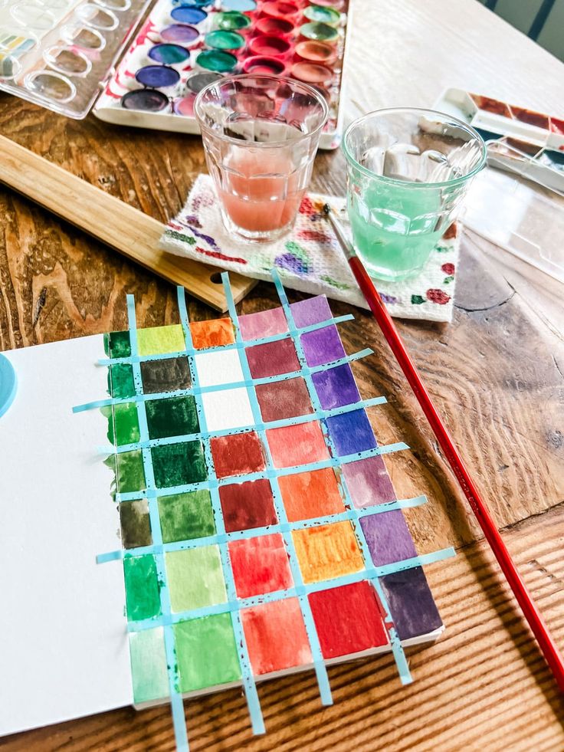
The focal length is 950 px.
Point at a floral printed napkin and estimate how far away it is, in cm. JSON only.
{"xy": [309, 255], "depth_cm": 54.4}
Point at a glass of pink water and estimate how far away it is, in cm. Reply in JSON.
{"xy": [260, 149], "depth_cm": 51.5}
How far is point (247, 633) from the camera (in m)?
0.401
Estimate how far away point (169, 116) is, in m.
0.621
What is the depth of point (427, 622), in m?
0.406
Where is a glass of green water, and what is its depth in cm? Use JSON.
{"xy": [407, 185], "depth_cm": 49.1}
